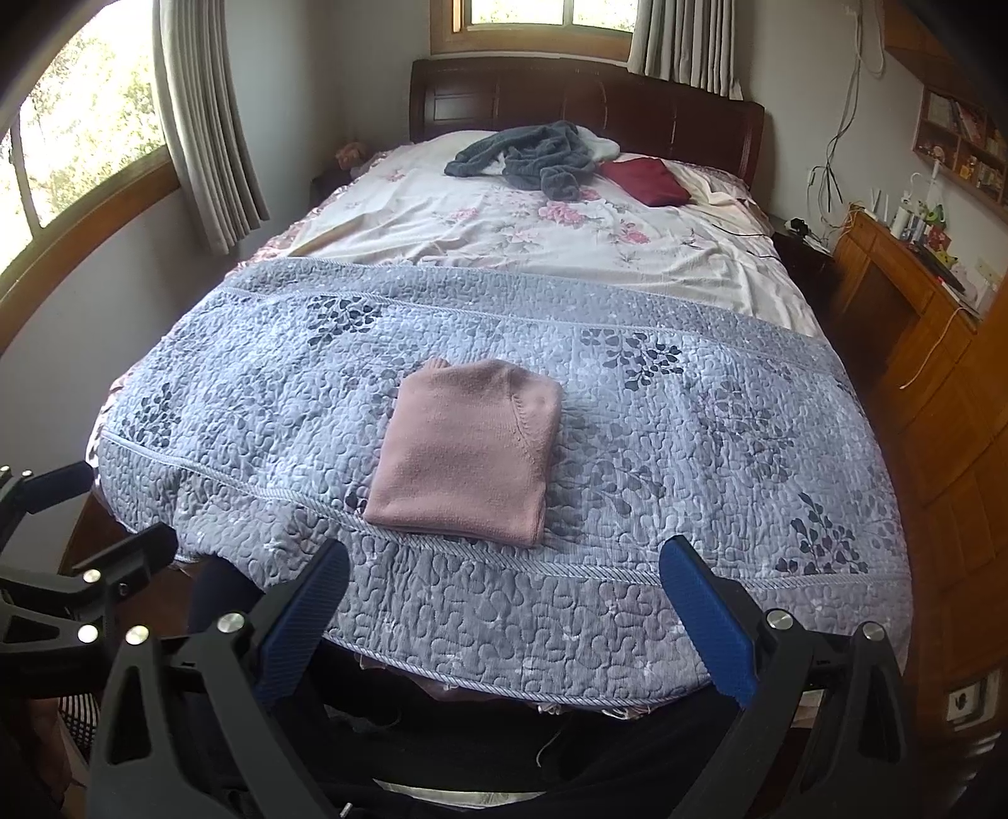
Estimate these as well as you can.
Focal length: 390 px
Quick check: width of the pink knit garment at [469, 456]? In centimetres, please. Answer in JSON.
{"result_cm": 22.2}
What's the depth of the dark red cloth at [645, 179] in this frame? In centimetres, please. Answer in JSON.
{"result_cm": 121.1}
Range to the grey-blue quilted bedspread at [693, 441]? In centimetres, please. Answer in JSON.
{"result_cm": 53.7}
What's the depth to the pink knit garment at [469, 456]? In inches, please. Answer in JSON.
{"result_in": 19.0}
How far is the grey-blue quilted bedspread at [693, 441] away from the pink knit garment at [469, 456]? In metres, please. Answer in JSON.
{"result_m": 0.334}
